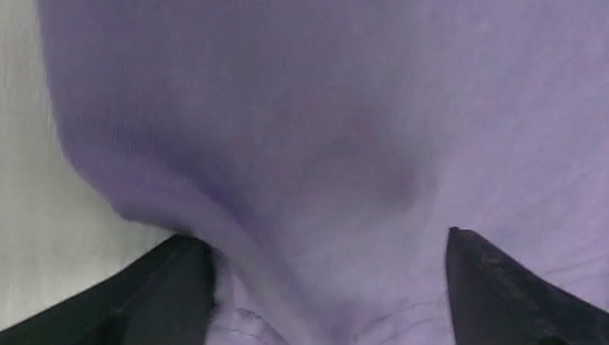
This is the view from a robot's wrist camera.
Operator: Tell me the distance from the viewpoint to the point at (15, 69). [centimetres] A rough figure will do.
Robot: Approximately 12 centimetres
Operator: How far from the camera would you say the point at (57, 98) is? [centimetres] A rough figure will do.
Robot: Approximately 13 centimetres
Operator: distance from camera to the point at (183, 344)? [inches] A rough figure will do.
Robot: Approximately 5 inches
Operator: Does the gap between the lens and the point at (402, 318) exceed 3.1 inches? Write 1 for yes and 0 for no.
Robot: 1
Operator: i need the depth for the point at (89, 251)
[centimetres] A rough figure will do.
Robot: Approximately 15 centimetres
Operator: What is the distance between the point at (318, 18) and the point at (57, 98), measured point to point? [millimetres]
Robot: Approximately 54 millimetres
